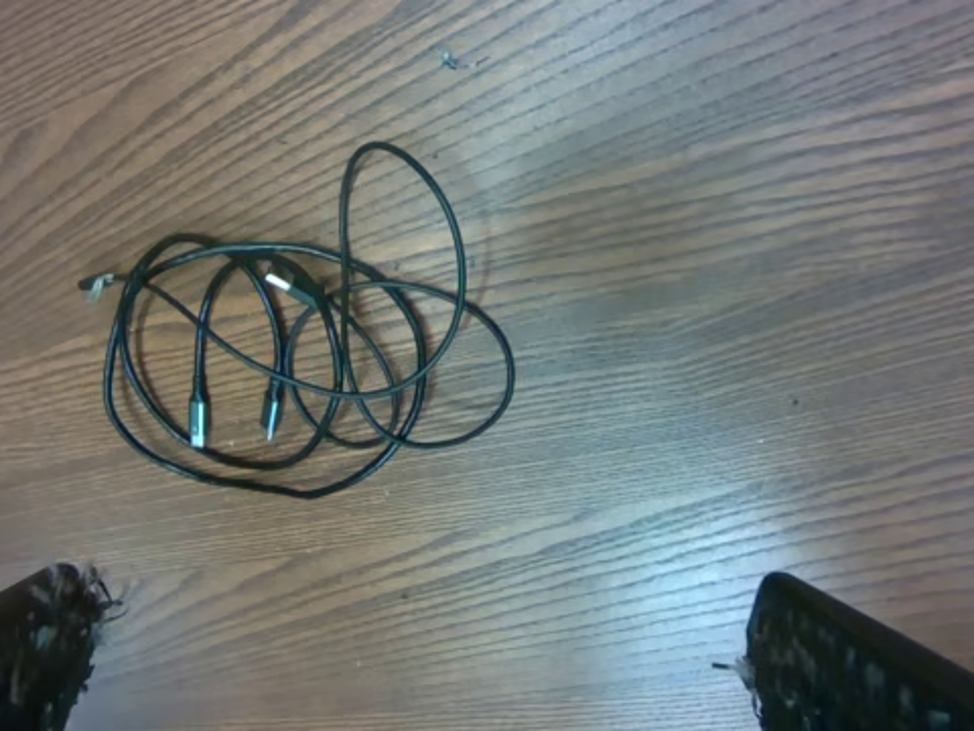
Ignoring sideways offset, the metal-tipped plug at column 272, row 403 is ahead of the fingertips along the gripper's pointing direction by 25.6cm.
